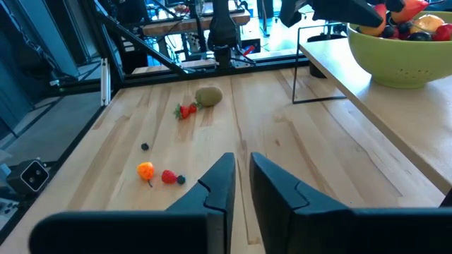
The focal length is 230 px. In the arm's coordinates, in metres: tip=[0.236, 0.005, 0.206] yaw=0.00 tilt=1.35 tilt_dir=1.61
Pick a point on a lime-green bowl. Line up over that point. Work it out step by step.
Lime-green bowl: pixel (405, 63)
Going straight down, the gripper lands: below the picture
Error right in the picture: about 0.181 m
Error up in the picture: about 0.164 m
Picture right, in the arm's axes = (cos(yaw), sin(yaw)) = (cos(0.00), sin(0.00)) = (1.000, 0.000)
Picture up, in the arm's axes = (-sin(yaw), cos(yaw)) = (0.000, 1.000)
Move = error right * picture right + error up * picture up = 0.181 * (1.000, 0.000) + 0.164 * (0.000, 1.000) = (0.181, 0.164) m
Goal = tip + move = (0.236, 0.005) + (0.181, 0.164) = (0.417, 0.169) m
Distance to move = sqrt(0.181^2 + 0.164^2) = 0.244 m
Lined up before the move (within 0.02 m)? 0.244 >= 0.02, so no
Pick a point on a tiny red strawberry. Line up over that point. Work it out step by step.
Tiny red strawberry: pixel (168, 176)
Going straight down, the gripper lands: below the picture
Error right in the picture: about -0.142 m
Error up in the picture: about 0.205 m
Picture right, in the arm's axes = (cos(yaw), sin(yaw)) = (cos(0.00), sin(0.00)) = (1.000, 0.000)
Picture up, in the arm's axes = (-sin(yaw), cos(yaw)) = (0.000, 1.000)
Move = error right * picture right + error up * picture up = -0.142 * (1.000, 0.000) + 0.205 * (0.000, 1.000) = (-0.142, 0.205) m
Goal = tip + move = (0.236, 0.005) + (-0.142, 0.205) = (0.094, 0.210) m
Distance to move = sqrt((-0.142)^2 + 0.205^2) = 0.249 m
Lined up before the move (within 0.02 m)? 0.249 >= 0.02, so no
